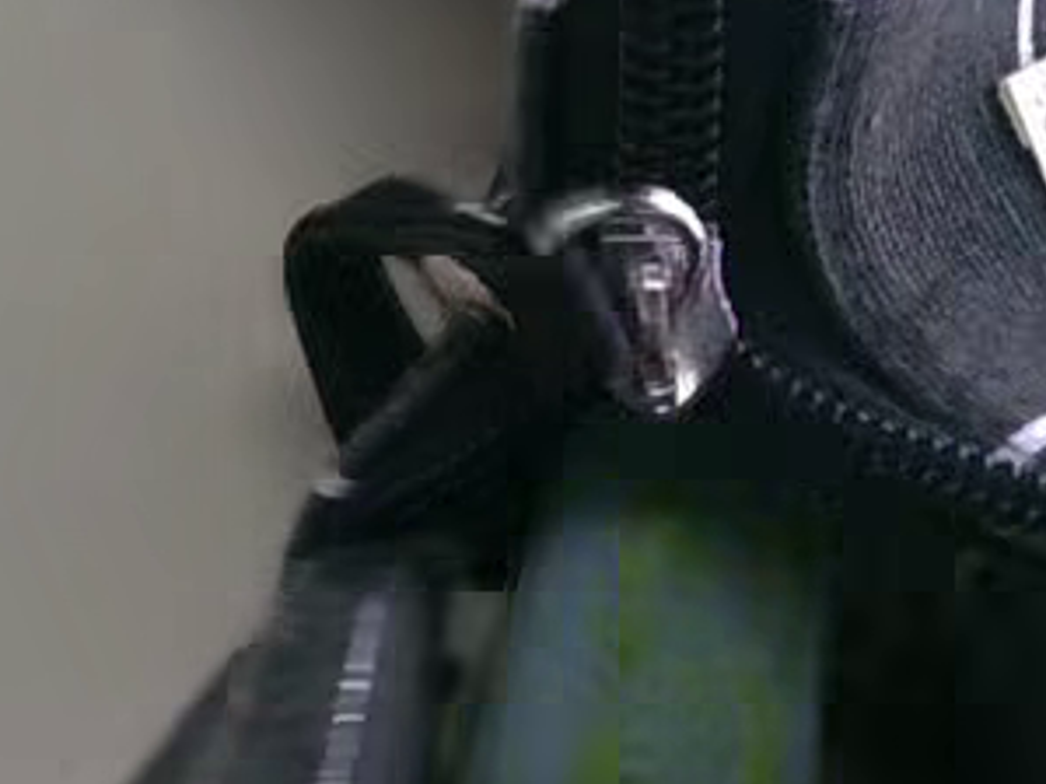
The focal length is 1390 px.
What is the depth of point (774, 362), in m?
0.079
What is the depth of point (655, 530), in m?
0.082
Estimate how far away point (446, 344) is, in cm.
8.6
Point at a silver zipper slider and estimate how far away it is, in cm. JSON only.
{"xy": [645, 257], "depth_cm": 7.8}
